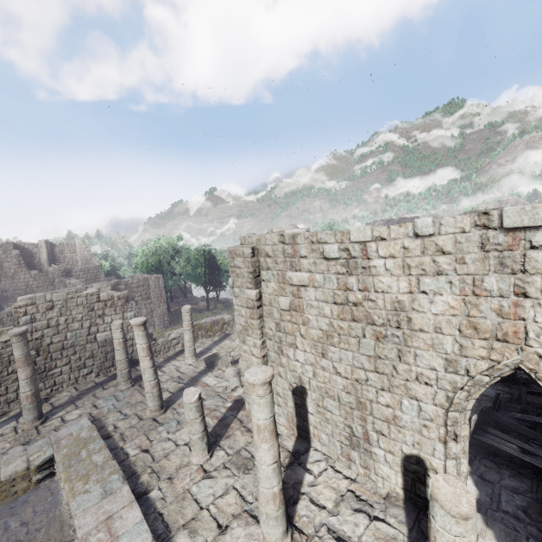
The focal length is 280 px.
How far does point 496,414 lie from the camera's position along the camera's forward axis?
29.4 ft

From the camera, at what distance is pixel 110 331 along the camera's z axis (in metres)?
15.3

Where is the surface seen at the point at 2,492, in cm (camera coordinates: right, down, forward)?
(-805, 664, 829)

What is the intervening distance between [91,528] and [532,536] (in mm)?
9734

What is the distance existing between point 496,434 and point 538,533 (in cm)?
267

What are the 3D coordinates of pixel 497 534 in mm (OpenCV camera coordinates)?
(4796, 5586, 5820)

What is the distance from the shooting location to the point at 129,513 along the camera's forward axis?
6720 millimetres

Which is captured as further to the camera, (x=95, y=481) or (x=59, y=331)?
(x=59, y=331)

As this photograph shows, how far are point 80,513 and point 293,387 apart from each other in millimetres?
6282

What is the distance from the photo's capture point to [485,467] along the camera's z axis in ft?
24.8

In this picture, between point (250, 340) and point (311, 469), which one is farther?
point (250, 340)

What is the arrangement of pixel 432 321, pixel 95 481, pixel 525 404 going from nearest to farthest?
pixel 432 321
pixel 95 481
pixel 525 404

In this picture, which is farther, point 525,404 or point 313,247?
point 525,404

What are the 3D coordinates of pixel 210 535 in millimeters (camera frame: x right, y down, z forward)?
(-1408, 6140, 6400)

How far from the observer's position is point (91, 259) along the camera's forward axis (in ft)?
144

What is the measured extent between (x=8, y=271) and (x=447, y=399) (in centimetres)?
4805

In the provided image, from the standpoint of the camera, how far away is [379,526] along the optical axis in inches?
249

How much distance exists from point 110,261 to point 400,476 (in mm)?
61261

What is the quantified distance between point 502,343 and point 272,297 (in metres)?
5.97

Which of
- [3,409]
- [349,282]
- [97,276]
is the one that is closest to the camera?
[349,282]

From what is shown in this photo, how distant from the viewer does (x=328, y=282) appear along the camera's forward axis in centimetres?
766

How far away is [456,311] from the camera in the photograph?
5552 mm

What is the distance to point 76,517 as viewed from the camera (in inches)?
264
